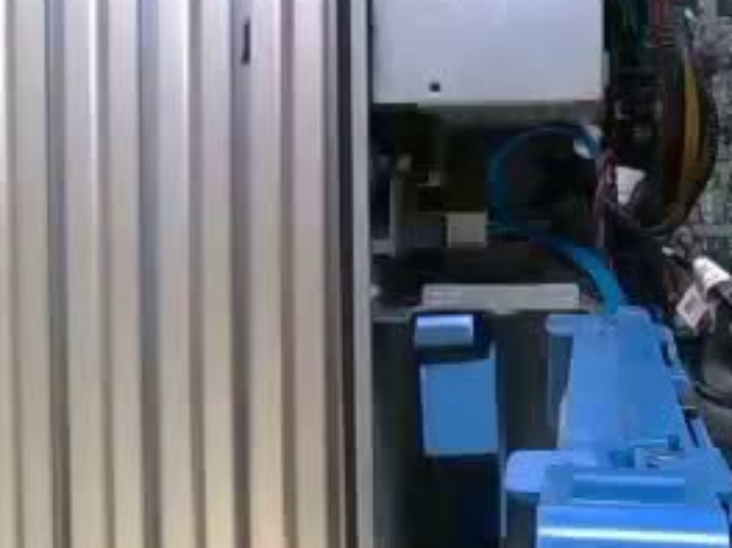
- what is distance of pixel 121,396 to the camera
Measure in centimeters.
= 48.5
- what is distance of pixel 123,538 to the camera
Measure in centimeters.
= 48.9
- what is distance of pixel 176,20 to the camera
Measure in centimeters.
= 47.3
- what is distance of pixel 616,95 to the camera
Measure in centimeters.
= 42.0
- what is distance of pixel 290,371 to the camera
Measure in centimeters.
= 47.5
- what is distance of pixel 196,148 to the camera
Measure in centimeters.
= 47.5
